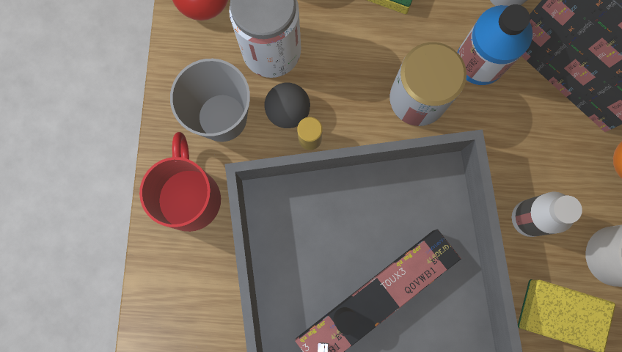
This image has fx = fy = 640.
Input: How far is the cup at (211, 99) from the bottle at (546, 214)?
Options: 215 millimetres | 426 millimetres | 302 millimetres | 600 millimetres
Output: 426 millimetres
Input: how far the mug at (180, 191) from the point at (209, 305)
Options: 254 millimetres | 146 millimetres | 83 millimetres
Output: 146 millimetres
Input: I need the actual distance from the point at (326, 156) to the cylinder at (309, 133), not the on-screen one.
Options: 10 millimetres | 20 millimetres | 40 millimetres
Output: 40 millimetres
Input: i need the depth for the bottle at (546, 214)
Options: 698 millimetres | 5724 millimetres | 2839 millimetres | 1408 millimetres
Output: 698 millimetres
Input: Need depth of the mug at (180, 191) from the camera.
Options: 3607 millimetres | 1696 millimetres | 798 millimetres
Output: 798 millimetres
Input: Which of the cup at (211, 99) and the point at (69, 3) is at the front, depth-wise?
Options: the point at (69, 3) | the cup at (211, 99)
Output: the cup at (211, 99)
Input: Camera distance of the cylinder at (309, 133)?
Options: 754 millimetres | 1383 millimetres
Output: 754 millimetres
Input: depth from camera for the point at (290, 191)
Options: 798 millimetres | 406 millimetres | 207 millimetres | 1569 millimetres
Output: 798 millimetres
